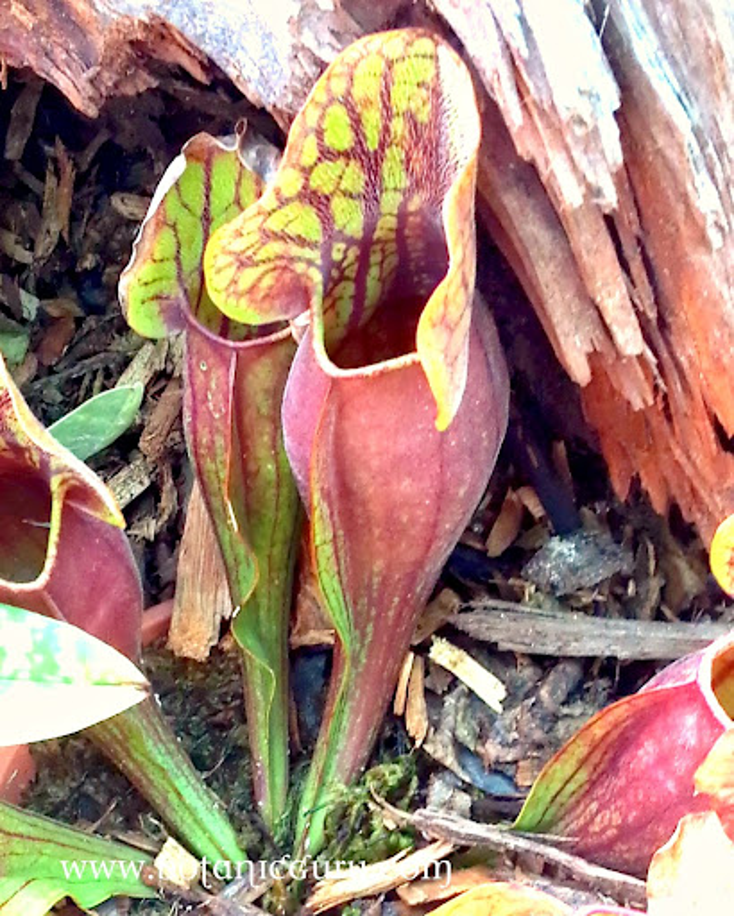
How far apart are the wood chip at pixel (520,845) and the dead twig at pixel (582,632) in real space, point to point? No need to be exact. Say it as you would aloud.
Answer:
six centimetres
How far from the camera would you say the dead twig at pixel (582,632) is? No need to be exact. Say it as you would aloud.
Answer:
thirty-one centimetres
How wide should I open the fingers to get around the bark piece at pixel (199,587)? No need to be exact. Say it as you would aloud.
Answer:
one centimetre
